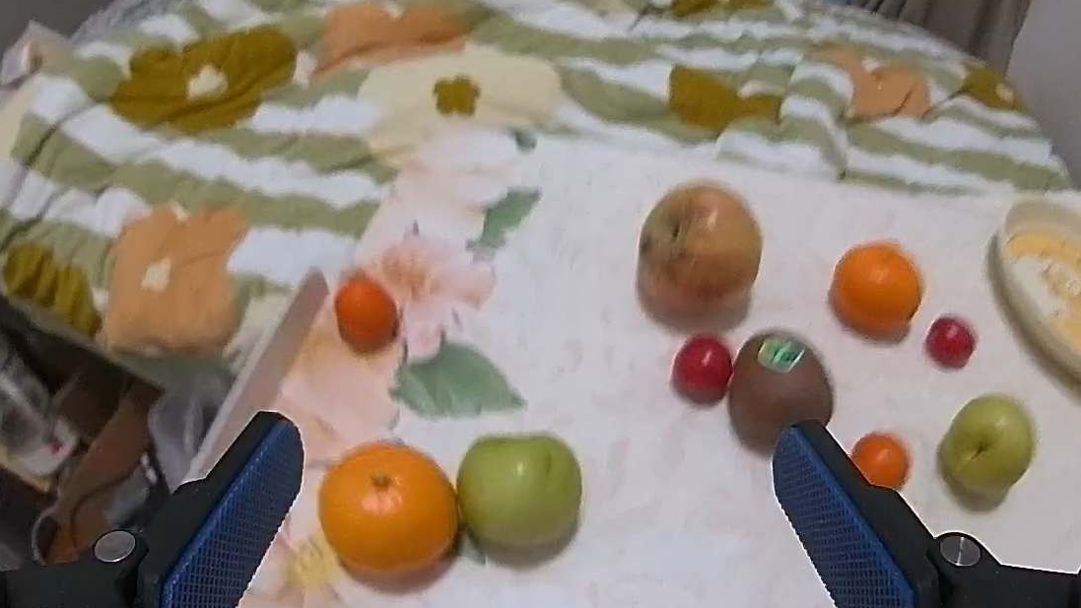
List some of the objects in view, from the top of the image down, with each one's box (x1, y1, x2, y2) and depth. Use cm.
pomegranate: [638, 182, 763, 326], 30.4 cm
large orange fruit: [830, 242, 923, 337], 31.3 cm
brown avocado: [728, 329, 834, 453], 26.7 cm
green apple: [938, 394, 1036, 496], 23.2 cm
green apple: [456, 435, 582, 552], 22.4 cm
large orange fruit: [317, 442, 458, 576], 21.4 cm

